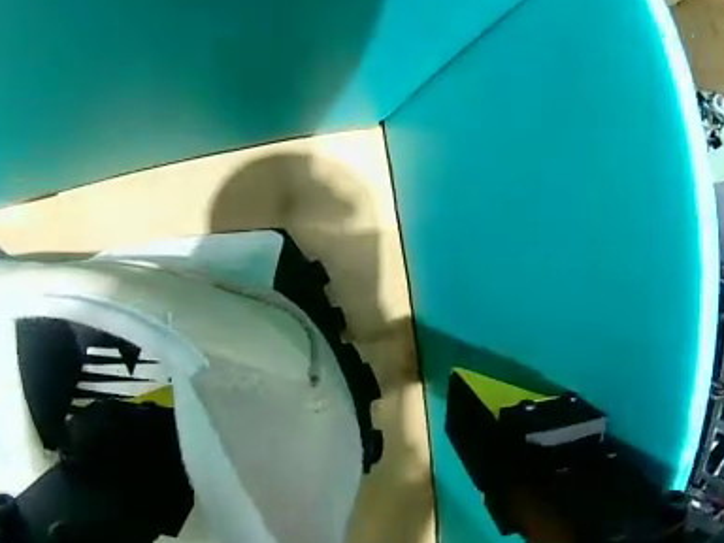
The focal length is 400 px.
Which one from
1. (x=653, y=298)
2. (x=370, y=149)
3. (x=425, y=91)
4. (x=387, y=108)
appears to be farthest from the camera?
(x=370, y=149)

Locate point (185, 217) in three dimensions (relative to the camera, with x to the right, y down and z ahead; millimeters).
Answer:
(-70, -20, 147)

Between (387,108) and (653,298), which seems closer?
(653,298)

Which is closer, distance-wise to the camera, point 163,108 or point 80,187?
point 163,108

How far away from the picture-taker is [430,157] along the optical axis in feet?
0.418

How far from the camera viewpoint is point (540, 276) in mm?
87

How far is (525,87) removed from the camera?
0.243 feet

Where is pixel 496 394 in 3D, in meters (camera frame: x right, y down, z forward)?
(0.032, 0.030, 0.090)

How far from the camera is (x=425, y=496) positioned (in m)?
0.192

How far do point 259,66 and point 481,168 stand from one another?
62mm

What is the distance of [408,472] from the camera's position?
0.613 ft

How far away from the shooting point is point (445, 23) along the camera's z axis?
0.074m

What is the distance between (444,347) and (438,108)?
0.287 ft

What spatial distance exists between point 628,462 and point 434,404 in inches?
4.53

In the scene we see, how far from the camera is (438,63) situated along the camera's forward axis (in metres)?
0.099

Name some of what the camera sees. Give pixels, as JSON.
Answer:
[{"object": "shoe", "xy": [12, 344]}]

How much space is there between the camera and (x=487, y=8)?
6.8cm

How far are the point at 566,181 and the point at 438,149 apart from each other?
57mm
